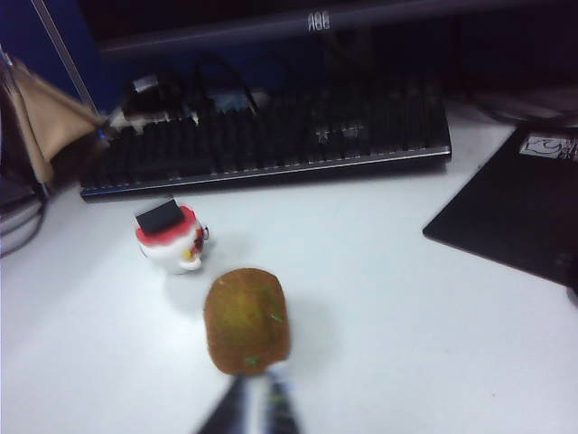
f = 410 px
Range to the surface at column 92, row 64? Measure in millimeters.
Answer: 728 millimeters
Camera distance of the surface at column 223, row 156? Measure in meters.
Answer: 0.45 meters
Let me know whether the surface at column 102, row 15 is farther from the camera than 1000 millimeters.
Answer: No
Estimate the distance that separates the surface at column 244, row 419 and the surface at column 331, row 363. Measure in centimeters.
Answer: 6 centimeters
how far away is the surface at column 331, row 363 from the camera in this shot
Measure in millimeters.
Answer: 264 millimeters
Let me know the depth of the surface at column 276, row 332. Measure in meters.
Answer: 0.25 meters
